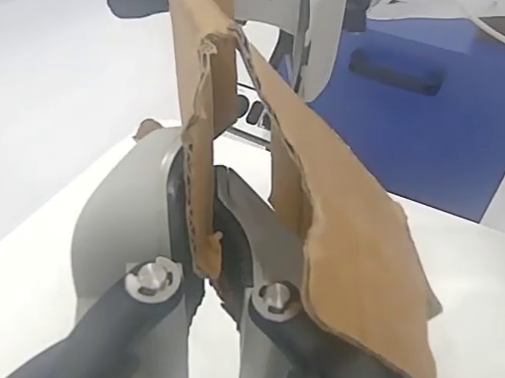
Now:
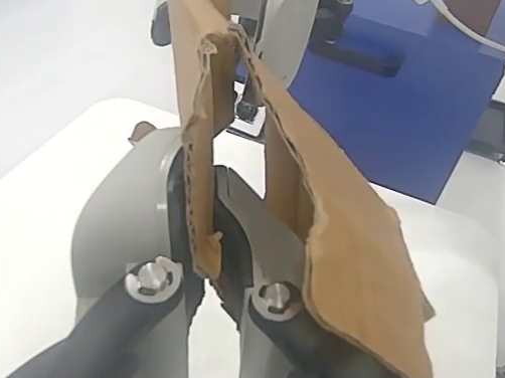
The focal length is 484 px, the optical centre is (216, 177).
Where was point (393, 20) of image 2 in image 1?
[433, 39]
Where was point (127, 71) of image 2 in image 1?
[165, 90]
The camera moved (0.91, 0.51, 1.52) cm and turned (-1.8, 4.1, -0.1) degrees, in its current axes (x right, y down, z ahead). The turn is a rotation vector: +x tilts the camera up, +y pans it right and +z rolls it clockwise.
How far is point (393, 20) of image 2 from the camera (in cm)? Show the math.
Same point in image 1: (433, 39)
Lens distortion: small
With the camera's turn undone = (433, 39) rotated by (1.8, -4.1, 0.1) degrees = (395, 27)
Shift in y = 27 − 20 = 7 px, too small to triangulate
Depth ≈ 69.9 cm
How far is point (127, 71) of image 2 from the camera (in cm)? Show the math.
Same point in image 1: (165, 90)
Lens distortion: small
With the camera's turn undone = (165, 90) rotated by (1.8, -4.1, 0.1) degrees = (129, 73)
Shift in x = 129 − 127 = 2 px, too small to triangulate
Depth ≈ 209.3 cm
